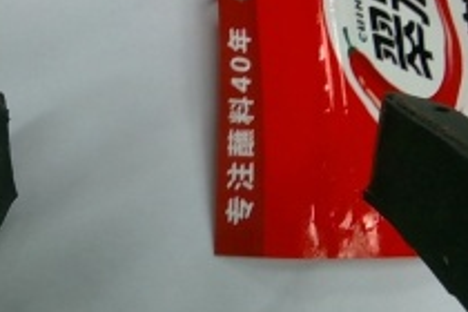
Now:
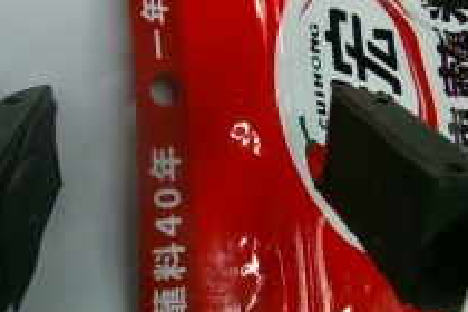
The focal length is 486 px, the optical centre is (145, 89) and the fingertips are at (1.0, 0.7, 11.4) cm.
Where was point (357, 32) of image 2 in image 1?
out of view
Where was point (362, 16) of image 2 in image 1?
out of view
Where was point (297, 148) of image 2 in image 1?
[341, 50]
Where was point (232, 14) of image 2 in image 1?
out of view
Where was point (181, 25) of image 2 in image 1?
out of view
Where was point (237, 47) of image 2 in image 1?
out of view
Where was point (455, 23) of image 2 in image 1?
out of view
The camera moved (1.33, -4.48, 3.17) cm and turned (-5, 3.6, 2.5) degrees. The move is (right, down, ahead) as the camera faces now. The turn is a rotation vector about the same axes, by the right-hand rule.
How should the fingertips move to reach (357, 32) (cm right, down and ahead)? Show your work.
Match in image 1: out of view, so can't triangulate
Estimated depth ≈ 15.1 cm
Right of the camera = (x - centre x) * depth / focal length = (357 - 145) * 15.1 / 486 = 6.6 cm
Down from the camera = (y - centre y) * depth / focal length = (32 - 89) * 15.1 / 486 = -1.8 cm
Offset = (right, down, depth) - fingertips = (6.6, -1.8, 15.1) - (1.0, 0.7, 11.4) = (5.6, -2.5, 3.7) cm
Would closing now pinch that exact spot? no
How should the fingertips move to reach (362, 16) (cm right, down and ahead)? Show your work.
Match in image 1: out of view, so can't triangulate
Estimated depth ≈ 15.3 cm
Right of the camera = (x - centre x) * depth / focal length = (362 - 145) * 15.3 / 486 = 6.8 cm
Down from the camera = (y - centre y) * depth / focal length = (16 - 89) * 15.3 / 486 = -2.3 cm
Offset = (right, down, depth) - fingertips = (6.8, -2.3, 15.3) - (1.0, 0.7, 11.4) = (5.8, -3.0, 3.9) cm
Would closing now pinch that exact spot? no
